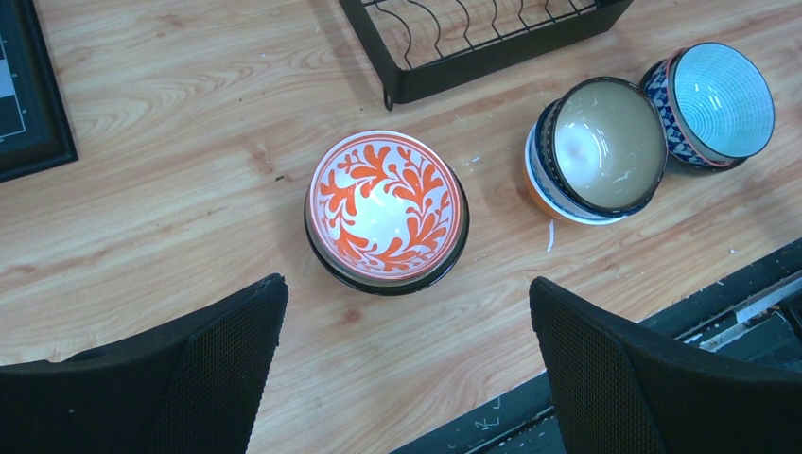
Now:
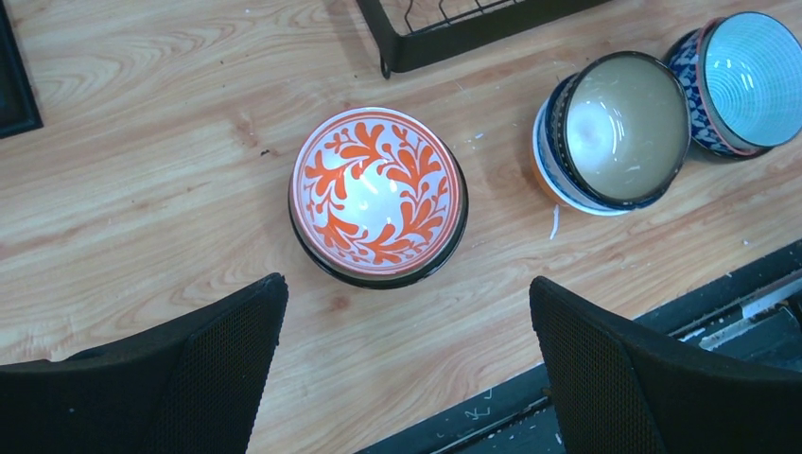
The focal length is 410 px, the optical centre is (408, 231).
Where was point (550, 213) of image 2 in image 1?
[546, 227]
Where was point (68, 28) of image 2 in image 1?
[105, 75]
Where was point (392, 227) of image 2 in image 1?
[399, 240]
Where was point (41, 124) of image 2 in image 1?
[76, 157]
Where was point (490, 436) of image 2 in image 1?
[500, 444]
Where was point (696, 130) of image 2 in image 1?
[673, 145]
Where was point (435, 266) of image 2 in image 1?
[441, 273]
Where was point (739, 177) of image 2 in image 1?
[719, 191]
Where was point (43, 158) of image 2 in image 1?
[76, 188]
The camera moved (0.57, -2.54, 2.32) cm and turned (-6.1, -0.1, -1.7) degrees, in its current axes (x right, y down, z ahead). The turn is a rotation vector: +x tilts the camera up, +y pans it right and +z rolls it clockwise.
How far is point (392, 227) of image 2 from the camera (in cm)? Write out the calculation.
Same point in image 1: (399, 240)
Lens distortion: small
With the camera's turn undone = (399, 240) rotated by (6.1, 0.1, 1.7) degrees = (400, 196)
Shift in y = 196 - 227 = -31 px
Pixels from centre = 196 - 231 = -35 px
Depth = (focal length * move down - pixels from centre * move ahead) / shift = (410 * (-2.54) - (-35) * 2.32) / (-31) = (-1041.4 - (-81.2)) / (-31) = -960.2 / (-31) = 31.0 cm
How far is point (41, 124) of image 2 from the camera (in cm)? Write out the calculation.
Same point in image 1: (76, 157)
Lens distortion: small
With the camera's turn undone = (76, 157) rotated by (6.1, 0.1, 1.7) degrees = (71, 101)
Shift in x = 71 - 41 = 30 px
Pixels from centre = 71 - 408 = -337 px
Depth = (focal length * move right - pixels from centre * move ahead) / shift = (410 * 0.57 - (-337) * 2.32) / 30 = (233.7 - (-781.84)) / 30 = 1015.54 / 30 = 33.9 cm
